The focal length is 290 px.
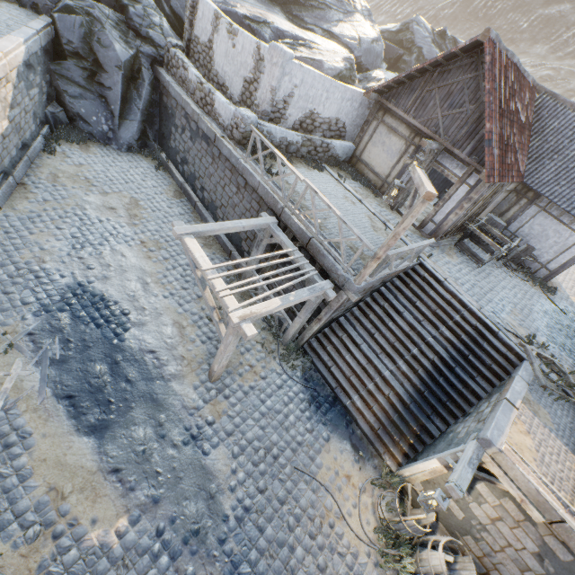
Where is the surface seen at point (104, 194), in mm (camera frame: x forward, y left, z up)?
(11266, 7164, 3644)

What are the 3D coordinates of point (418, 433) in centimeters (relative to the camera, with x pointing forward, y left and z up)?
(851, -387, -432)

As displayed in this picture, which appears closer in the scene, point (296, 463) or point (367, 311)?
point (296, 463)

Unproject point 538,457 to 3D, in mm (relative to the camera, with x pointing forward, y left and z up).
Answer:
(6434, -5619, -3810)

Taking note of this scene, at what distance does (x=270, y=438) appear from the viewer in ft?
25.2

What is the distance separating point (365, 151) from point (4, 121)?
13212 mm

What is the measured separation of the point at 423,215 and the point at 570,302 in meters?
8.10

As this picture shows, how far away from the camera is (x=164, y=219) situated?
38.2ft

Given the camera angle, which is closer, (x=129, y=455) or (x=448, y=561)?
(x=129, y=455)

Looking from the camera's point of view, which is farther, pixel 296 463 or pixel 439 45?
pixel 439 45

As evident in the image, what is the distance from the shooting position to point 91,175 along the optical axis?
38.3 ft

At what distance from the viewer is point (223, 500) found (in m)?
6.43

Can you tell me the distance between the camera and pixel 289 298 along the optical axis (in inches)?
274

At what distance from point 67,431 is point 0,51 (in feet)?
36.6

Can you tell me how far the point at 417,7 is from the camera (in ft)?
232

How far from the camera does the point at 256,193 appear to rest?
10.3 metres

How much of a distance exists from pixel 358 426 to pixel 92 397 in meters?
7.30

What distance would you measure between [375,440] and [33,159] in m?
15.7

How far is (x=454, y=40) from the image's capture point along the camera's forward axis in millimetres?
25203

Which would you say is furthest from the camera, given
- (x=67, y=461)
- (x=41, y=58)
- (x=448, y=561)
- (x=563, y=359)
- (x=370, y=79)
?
(x=370, y=79)

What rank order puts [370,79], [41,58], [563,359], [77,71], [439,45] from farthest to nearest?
[439,45] > [370,79] > [77,71] > [41,58] > [563,359]

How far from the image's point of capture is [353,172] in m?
13.5

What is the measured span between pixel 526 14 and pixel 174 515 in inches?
4215
